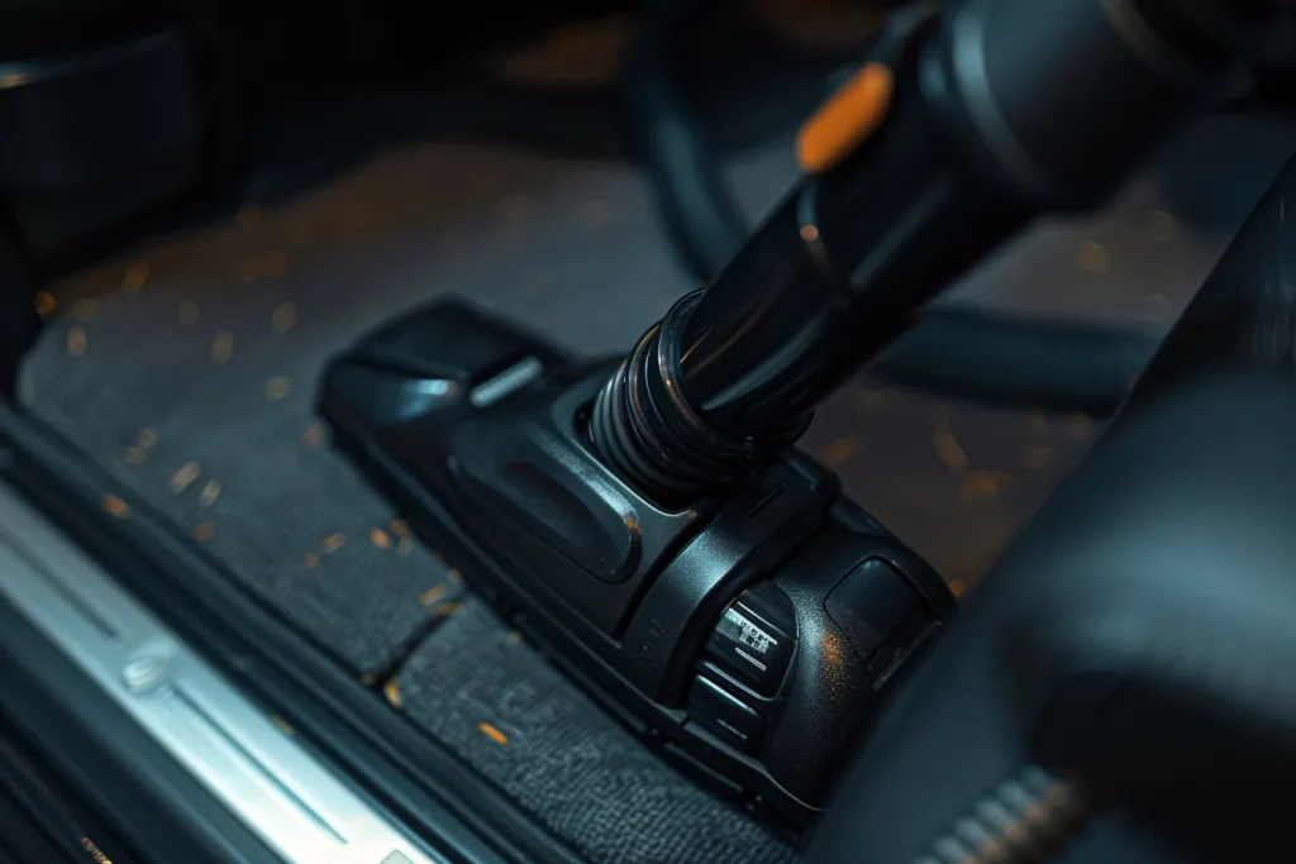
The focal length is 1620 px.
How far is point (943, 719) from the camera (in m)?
0.39
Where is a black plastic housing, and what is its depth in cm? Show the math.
Pixel: (637, 557)
Edge pixels: (341, 361), (870, 712)
Apparent size = √((870 - 341)² + (712 - 361)²) = 635 px
True size ≈ 22.4 cm
Depth = focal length · true size / apparent size = 1620 · 22.4 / 635 = 57.1 cm
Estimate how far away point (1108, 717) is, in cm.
36.4
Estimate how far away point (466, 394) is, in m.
0.64
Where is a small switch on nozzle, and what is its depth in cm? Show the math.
Pixel: (756, 639)
Edge pixels: (744, 686), (768, 583)
Apparent size = √((768 - 744)² + (686 - 583)²) = 106 px
True size ≈ 3.5 cm
Depth = focal length · true size / apparent size = 1620 · 3.5 / 106 = 53.5 cm
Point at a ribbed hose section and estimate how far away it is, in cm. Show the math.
Pixel: (667, 424)
Edge pixels: (624, 362), (714, 488)
Apparent size = √((714 - 624)² + (488 - 362)²) = 155 px
True size ≈ 5.1 cm
Depth = focal length · true size / apparent size = 1620 · 5.1 / 155 = 53.3 cm
